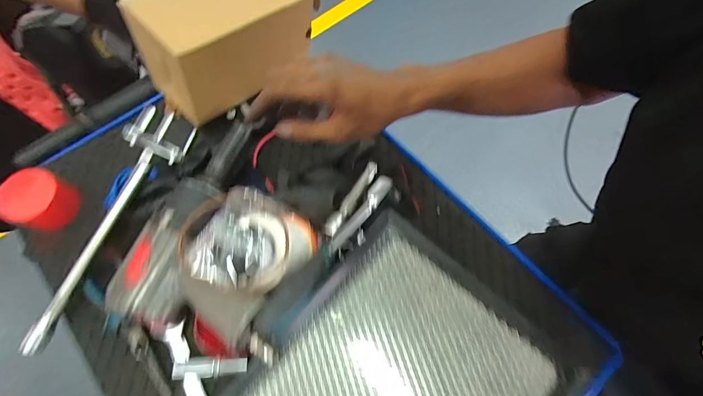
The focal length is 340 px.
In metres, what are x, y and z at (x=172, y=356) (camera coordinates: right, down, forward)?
(-0.205, 0.181, 0.391)

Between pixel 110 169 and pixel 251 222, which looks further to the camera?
pixel 110 169

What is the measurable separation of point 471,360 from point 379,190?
20.9 cm

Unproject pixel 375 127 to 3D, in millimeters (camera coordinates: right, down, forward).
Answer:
(25, -72, 353)

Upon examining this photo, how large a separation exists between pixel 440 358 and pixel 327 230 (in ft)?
0.58

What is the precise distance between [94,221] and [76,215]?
0.03m

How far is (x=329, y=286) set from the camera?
33.7 centimetres

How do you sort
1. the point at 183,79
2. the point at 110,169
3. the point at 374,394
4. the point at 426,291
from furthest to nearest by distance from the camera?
the point at 110,169, the point at 183,79, the point at 426,291, the point at 374,394

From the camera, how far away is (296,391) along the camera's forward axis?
0.31 meters

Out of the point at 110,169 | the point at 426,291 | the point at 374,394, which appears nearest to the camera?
the point at 374,394

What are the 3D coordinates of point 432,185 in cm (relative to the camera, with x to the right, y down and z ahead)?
(11.2, -1.7, 47.3)

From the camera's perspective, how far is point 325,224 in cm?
40.6

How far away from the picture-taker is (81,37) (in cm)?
61.4

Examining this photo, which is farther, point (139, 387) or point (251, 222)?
point (139, 387)

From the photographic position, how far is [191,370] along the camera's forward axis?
37.3 cm

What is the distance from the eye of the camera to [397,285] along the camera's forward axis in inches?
13.37

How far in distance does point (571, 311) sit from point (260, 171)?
433mm

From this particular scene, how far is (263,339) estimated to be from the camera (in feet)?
1.02

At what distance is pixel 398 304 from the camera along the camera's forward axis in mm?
333

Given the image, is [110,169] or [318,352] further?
[110,169]

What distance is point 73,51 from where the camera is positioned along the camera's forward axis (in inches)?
24.36

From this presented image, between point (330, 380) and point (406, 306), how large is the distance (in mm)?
97

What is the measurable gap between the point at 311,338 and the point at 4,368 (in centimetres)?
198.5
